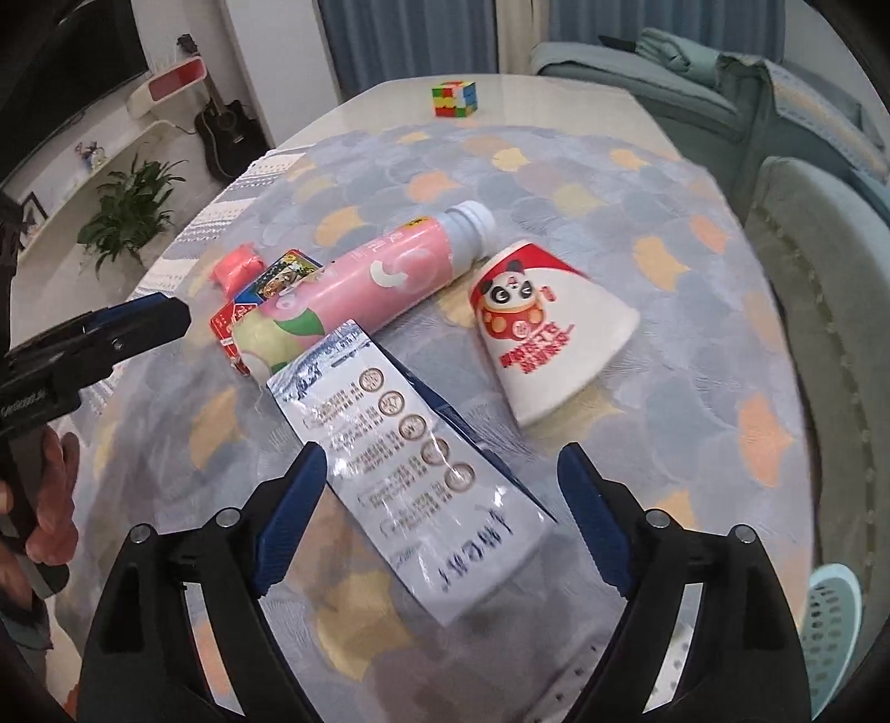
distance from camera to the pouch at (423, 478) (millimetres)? 123
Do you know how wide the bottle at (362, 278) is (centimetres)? 4.6
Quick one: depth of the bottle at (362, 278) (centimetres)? 17.1
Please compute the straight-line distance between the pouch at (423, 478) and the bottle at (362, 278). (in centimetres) 10.5
